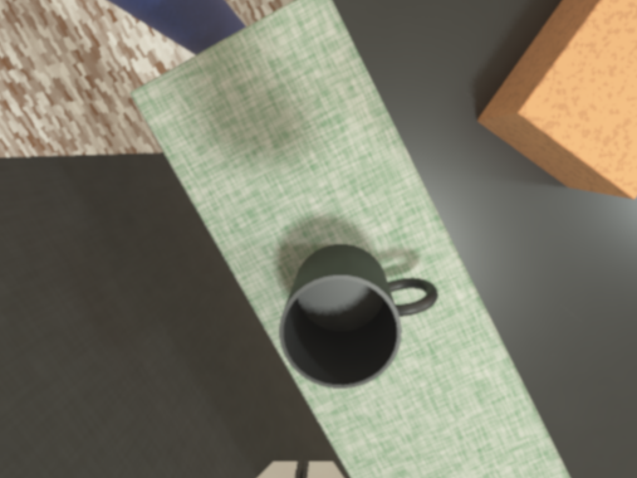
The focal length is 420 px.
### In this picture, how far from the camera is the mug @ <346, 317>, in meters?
0.404 meters

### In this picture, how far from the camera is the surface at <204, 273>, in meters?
0.696 meters

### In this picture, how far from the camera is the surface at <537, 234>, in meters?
0.378 meters

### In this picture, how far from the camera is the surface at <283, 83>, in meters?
0.367 meters

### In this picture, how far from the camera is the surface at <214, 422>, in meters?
0.527 meters

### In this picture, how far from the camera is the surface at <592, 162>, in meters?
0.278 meters

